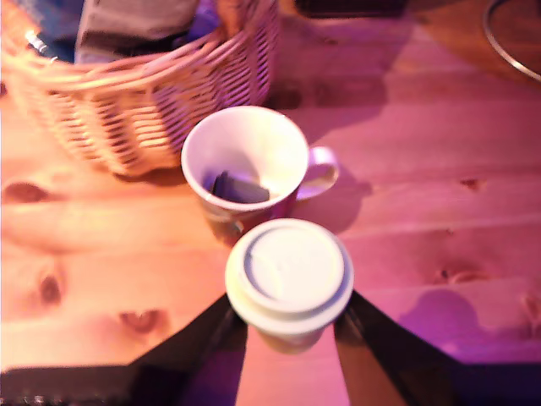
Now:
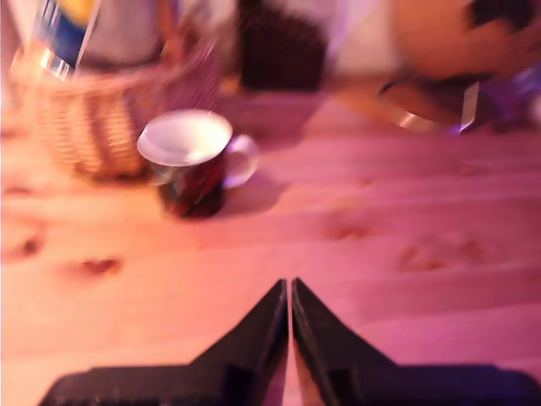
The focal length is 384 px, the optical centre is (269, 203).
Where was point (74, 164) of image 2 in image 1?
[91, 164]
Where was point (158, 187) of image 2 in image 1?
[213, 221]
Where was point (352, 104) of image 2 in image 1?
[450, 37]
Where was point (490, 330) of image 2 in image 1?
out of view
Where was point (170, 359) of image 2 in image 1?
out of view
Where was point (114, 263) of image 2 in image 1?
[159, 318]
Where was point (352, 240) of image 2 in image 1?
[456, 285]
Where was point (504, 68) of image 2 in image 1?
out of view
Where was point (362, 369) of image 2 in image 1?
on the gripper
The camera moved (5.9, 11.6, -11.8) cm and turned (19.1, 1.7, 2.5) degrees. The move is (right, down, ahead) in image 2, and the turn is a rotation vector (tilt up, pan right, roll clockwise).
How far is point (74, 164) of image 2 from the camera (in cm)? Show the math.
Match in image 1: (91, 164)
Lens distortion: small
With the camera's turn undone = (91, 164) rotated by (-19.1, -1.7, -2.5) degrees = (73, 303)
Disparity in y = 303 - 164 = 139 px
Pixels from centre = 303 - 203 = 100 px
Depth = (focal length · move down - pixels from centre · move ahead) / disparity = (384 · 11.6 - 100 · (-11.8)) / 139 = (4454.4 - (-1180)) / 139 = 5634.4 / 139 = 40.5 cm
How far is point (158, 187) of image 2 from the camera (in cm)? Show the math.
Match in image 1: (213, 221)
Lens distortion: small
With the camera's turn undone = (213, 221) rotated by (-19.1, -1.7, -2.5) degrees = (200, 360)
Disparity in y = 360 - 187 = 173 px
Pixels from centre = 360 - 203 = 157 px
Depth = (focal length · move down - pixels from centre · move ahead) / disparity = (384 · 11.6 - 157 · (-11.8)) / 173 = (4454.4 - (-1852.6)) / 173 = 6307 / 173 = 36.5 cm
